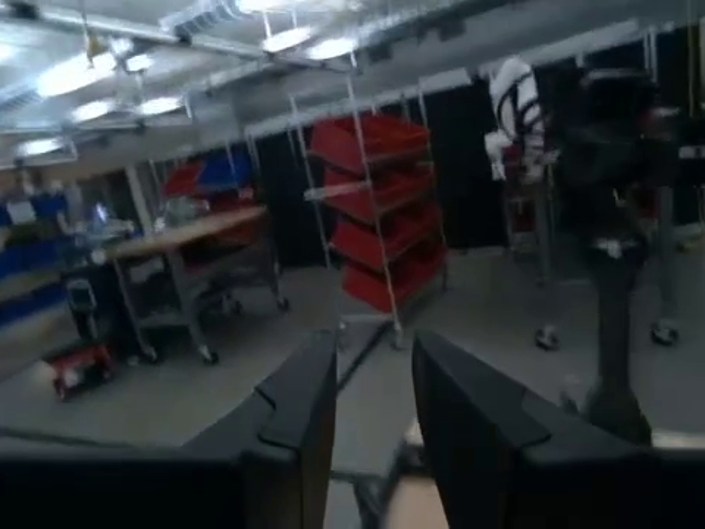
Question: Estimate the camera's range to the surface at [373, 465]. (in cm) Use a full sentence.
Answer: The estimated depth of the surface at [373, 465] from the camera is 201 centimeters.

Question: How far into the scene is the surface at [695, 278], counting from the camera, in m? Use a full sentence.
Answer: Looking through the camera, the surface at [695, 278] is about 3.15 meters away.

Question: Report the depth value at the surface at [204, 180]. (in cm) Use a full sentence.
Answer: Relative to the camera, the surface at [204, 180] sits at a depth of 483 centimeters.

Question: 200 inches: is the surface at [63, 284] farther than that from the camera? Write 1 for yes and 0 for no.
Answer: 0

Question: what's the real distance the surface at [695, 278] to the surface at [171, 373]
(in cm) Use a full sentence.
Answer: The surface at [171, 373] lies at a distance from the surface at [695, 278] of about 359 centimeters.

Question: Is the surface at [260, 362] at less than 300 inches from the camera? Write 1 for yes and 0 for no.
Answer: 1

